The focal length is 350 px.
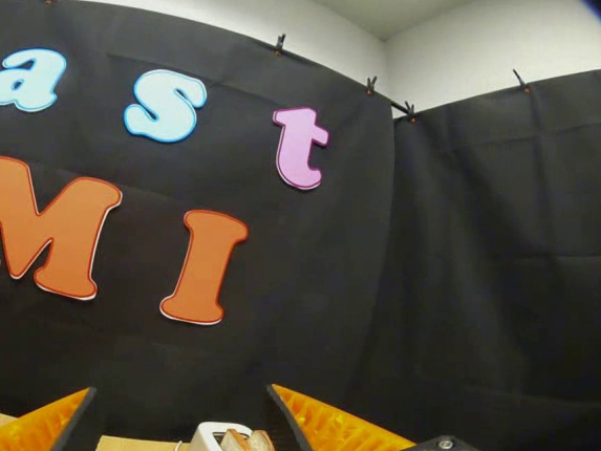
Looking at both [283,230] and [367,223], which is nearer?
[283,230]

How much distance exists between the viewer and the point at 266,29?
1429 millimetres

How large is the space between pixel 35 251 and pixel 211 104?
0.618 meters

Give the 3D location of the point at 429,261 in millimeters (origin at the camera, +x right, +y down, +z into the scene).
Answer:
(366, 103, 884)

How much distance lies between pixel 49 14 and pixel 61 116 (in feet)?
1.441

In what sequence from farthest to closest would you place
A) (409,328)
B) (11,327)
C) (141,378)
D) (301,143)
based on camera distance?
(301,143) > (409,328) > (141,378) > (11,327)

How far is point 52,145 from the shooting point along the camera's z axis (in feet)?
1.924

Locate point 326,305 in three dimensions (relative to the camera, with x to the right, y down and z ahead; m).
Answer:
(0.083, 0.249, 0.925)

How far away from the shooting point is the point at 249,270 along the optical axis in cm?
82.2

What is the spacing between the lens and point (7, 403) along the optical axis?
460 mm

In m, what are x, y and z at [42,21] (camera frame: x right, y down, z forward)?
(-0.637, -0.696, 0.572)

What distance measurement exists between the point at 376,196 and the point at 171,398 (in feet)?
2.904

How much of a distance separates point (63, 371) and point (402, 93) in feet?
6.722

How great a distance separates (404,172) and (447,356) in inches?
26.27

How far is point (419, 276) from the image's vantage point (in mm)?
893

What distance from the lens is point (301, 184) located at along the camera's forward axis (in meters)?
0.935

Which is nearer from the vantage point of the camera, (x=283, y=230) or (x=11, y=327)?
(x=11, y=327)

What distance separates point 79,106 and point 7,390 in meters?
0.822

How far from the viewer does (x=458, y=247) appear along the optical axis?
821 mm

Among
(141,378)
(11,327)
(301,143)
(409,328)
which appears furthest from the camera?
(301,143)

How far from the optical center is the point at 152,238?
70.5 cm

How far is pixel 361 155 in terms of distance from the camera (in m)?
1.080

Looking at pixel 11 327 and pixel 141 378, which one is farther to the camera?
pixel 141 378
